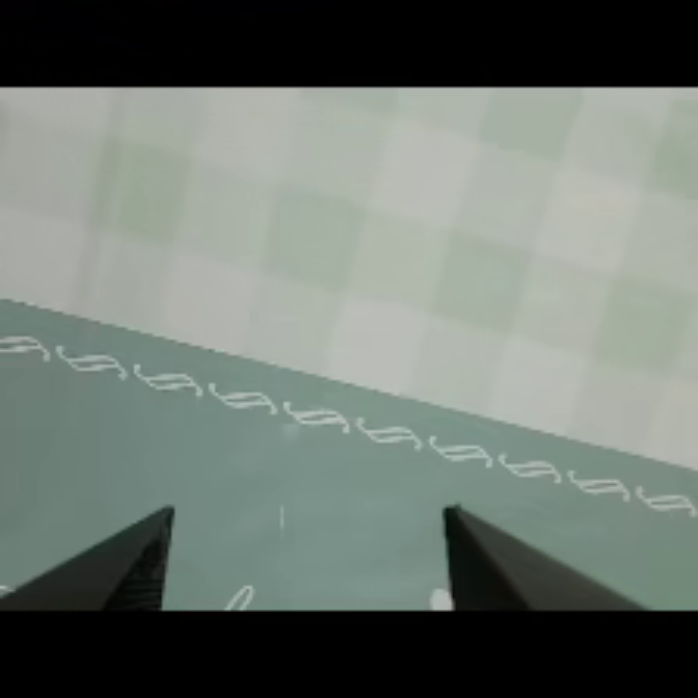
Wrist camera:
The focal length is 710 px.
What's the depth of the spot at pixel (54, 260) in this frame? 31.7 cm
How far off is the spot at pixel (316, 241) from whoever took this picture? 32.3 cm
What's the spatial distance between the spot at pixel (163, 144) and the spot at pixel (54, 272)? 7.4 cm
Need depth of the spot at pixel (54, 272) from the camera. 31.8 cm
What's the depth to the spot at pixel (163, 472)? 33.6 cm
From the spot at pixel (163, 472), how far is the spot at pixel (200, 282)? 9.1 cm
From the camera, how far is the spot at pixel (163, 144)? 31.1 cm
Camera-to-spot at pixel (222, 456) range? 33.6 cm
